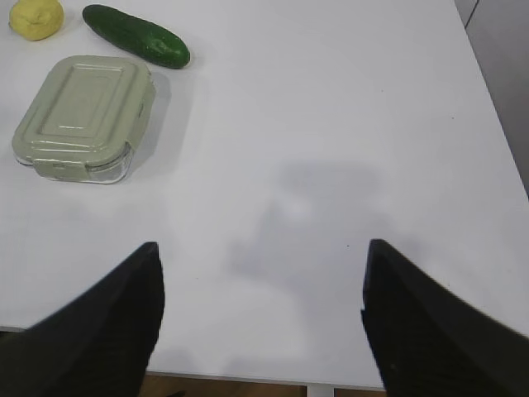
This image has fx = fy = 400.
Operator: Estimate the distance that separates the cucumber at (136, 35) and the lemon at (37, 18). Round it.
Robot: Around 0.13 metres.
Operator: From where this photo was taken, how far away is the cucumber at (136, 35)? Round it.
Robot: Around 0.50 metres.
Operator: What would you say the width of the lunch box at (81, 116) is? Round it.
Robot: Around 0.11 metres.
Operator: Find the distance between the lemon at (37, 18) and the camera. Round it.
Robot: Around 0.51 metres.
